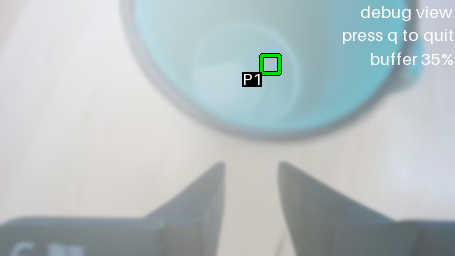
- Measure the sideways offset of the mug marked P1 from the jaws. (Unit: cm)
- 2 cm to the right.
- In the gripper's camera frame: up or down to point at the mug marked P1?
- Up.
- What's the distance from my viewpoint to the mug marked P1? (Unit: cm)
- 17 cm.
